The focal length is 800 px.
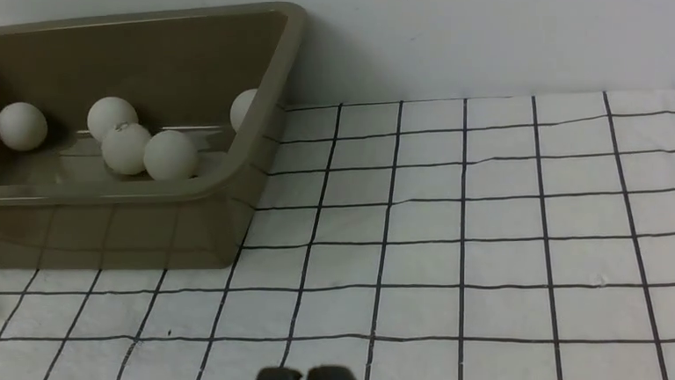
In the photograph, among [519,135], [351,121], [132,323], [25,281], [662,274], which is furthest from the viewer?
[351,121]

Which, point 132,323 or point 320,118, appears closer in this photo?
point 132,323

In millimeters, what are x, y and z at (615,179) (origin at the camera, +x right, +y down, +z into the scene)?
(174, -7, 519)

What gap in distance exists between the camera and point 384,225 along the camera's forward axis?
0.52 m

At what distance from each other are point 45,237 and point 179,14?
20.4cm

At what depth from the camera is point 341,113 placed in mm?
633

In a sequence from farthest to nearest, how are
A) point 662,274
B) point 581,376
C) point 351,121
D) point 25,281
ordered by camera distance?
1. point 351,121
2. point 25,281
3. point 662,274
4. point 581,376

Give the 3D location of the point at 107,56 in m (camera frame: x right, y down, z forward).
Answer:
(-0.182, -0.106, 0.624)

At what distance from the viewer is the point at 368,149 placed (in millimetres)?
590

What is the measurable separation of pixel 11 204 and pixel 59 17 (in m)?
0.24

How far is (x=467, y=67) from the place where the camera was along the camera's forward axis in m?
0.60

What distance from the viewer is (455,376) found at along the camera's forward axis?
1.357 ft

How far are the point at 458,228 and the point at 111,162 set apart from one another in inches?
10.52

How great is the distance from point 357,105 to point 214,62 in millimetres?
117

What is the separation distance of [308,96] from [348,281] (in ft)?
0.70

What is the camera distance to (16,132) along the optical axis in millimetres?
638

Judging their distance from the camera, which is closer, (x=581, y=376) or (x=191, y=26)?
(x=581, y=376)

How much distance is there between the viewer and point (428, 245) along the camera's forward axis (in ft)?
1.63

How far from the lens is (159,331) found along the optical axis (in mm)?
473

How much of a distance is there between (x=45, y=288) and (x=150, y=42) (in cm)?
20.7

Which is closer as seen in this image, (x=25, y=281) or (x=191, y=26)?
(x=25, y=281)

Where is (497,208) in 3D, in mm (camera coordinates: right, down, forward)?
(101, 12, 515)

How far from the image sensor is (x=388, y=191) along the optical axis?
1.794ft
